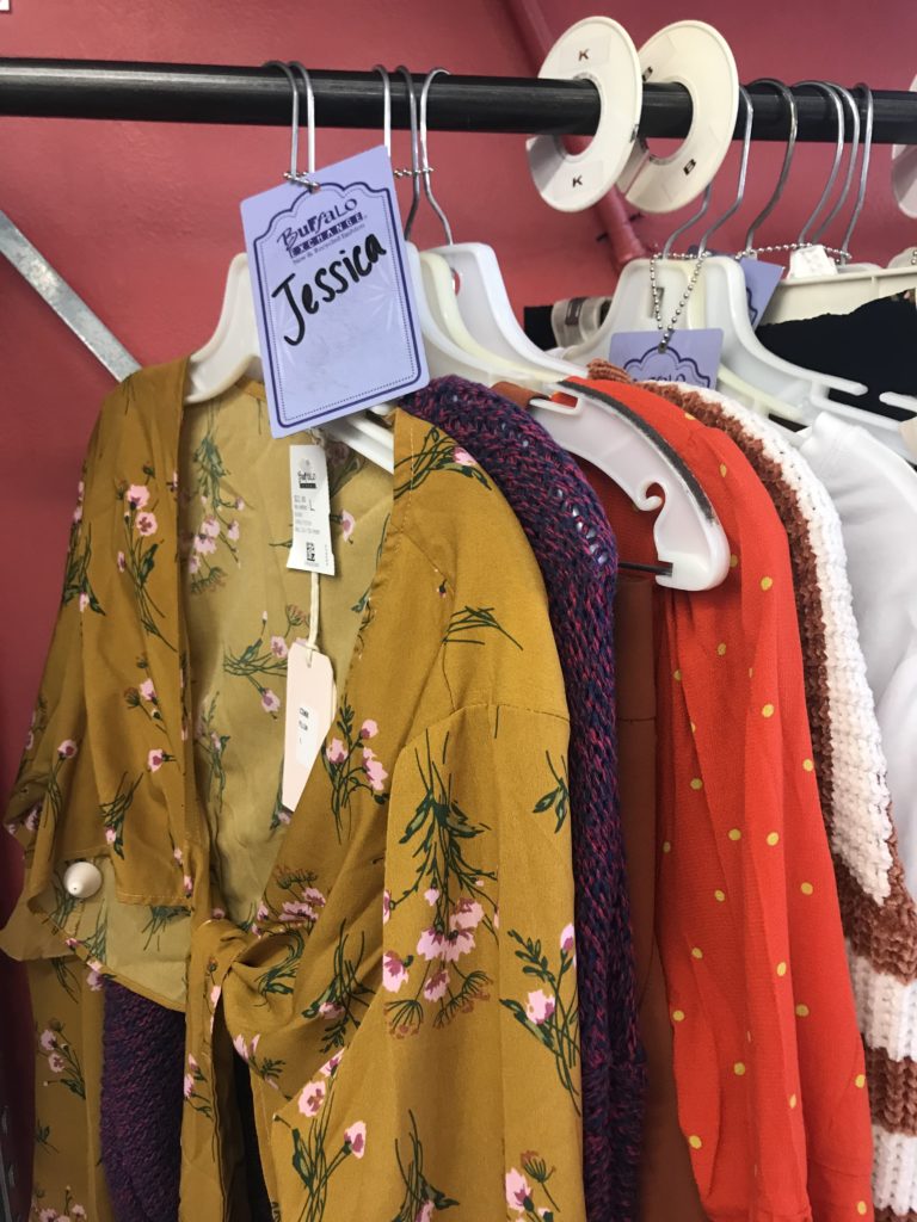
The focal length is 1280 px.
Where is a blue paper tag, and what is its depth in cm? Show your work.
Position in the image: (333, 295)
Opposite edges: (330, 165), (333, 417)
Apparent span = √((333 − 330)² + (417 − 165)²) = 252 px
Real span ≈ 11.7 cm
Distance = focal length × real span ÷ apparent span = 1280 × 11.7 ÷ 252 = 59.4 cm
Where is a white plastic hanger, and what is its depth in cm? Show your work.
Position in the image: (244, 327)
Opposite edges: (272, 60), (327, 434)
Apparent span = √((327 − 272)² + (434 − 60)²) = 378 px
Real span ≈ 19.5 cm
Distance = focal length × real span ÷ apparent span = 1280 × 19.5 ÷ 378 = 66.0 cm
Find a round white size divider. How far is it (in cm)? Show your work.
Position in the image: (614, 124)
Opposite edges: (570, 210), (609, 17)
Apparent span = √((609 − 570)² + (210 − 17)²) = 197 px
Real span ≈ 10.1 cm
Distance = focal length × real span ÷ apparent span = 1280 × 10.1 ÷ 197 = 65.6 cm
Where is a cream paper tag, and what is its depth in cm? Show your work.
Position in the image: (306, 716)
Opposite edges: (294, 809), (313, 649)
Apparent span = √((313 − 294)² + (809 − 649)²) = 161 px
Real span ≈ 8.5 cm
Distance = focal length × real span ÷ apparent span = 1280 × 8.5 ÷ 161 = 67.6 cm
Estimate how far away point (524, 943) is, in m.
0.50
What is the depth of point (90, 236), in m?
0.89
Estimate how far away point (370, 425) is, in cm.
61.2
